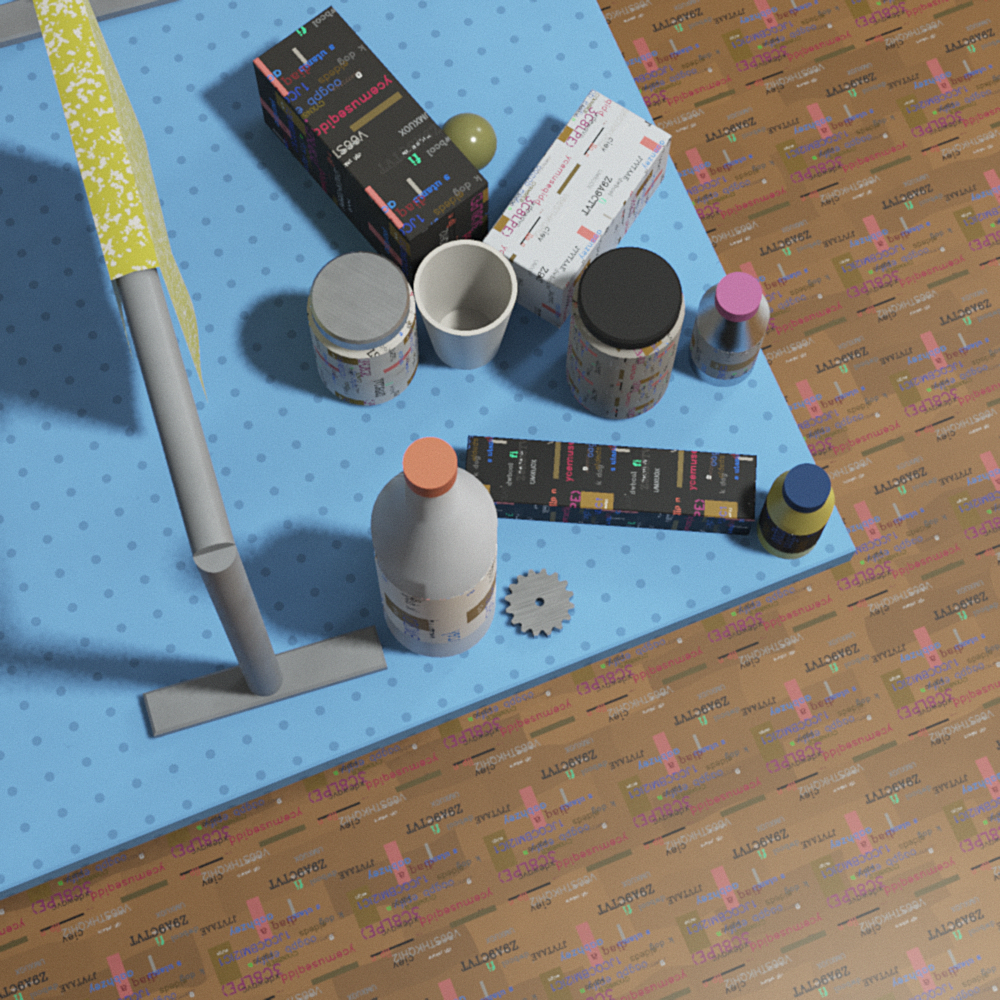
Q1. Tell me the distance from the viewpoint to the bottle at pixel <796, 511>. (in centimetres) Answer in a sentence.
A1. That's 149 centimeters.

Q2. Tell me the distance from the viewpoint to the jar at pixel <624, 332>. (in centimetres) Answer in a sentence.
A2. That's 147 centimeters.

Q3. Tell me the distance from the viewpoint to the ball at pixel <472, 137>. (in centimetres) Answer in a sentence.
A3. That's 162 centimeters.

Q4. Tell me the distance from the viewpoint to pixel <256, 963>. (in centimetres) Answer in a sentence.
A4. That's 240 centimeters.

